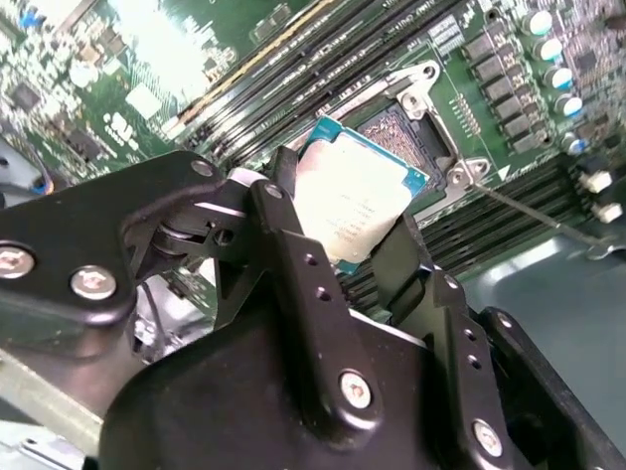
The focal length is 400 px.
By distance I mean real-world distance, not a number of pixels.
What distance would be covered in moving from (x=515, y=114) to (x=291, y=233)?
5.55 inches

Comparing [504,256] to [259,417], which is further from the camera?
[504,256]

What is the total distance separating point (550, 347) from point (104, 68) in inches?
9.56

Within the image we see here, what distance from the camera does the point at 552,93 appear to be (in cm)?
17.8

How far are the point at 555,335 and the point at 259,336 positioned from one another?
0.166 meters

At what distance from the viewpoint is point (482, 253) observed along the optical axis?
22.5 centimetres

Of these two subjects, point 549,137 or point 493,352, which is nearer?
point 493,352

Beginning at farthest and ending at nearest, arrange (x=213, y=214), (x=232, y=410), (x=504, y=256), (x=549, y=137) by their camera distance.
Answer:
(x=504, y=256) → (x=549, y=137) → (x=213, y=214) → (x=232, y=410)

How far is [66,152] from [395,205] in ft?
0.562

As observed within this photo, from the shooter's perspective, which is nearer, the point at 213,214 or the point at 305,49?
the point at 213,214

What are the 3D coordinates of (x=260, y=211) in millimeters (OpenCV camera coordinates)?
(-14, -6, 103)

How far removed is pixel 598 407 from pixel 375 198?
120 mm

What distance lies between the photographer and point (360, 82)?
0.178 meters

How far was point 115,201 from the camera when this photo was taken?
0.270ft

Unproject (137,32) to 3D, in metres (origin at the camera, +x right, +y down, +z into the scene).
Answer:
(-0.077, -0.089, 0.170)

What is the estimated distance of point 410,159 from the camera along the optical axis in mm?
195

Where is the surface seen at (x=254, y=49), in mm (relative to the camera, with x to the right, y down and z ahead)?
(-26, -82, 172)

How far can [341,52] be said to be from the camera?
17.0 cm

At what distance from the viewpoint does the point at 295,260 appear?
0.087m

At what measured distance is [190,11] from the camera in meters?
0.165

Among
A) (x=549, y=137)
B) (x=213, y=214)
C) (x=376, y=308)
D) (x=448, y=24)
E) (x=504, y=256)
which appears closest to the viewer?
(x=213, y=214)

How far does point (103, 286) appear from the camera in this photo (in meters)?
0.064

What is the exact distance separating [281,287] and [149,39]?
5.81 inches
